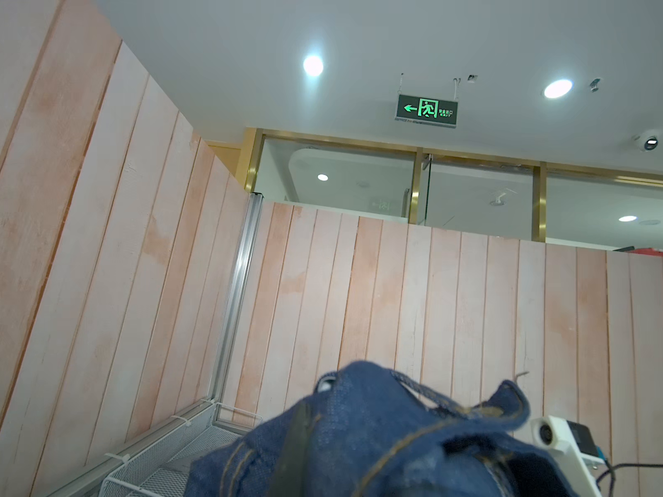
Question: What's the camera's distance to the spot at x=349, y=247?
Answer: 0.730 m

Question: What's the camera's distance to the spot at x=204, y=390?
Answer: 0.645 m

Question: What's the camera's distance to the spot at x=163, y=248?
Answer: 0.469 m

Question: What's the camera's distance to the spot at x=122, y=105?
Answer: 0.361 m

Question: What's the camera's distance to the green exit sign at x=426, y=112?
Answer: 1.932 m

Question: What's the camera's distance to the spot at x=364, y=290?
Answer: 0.710 m

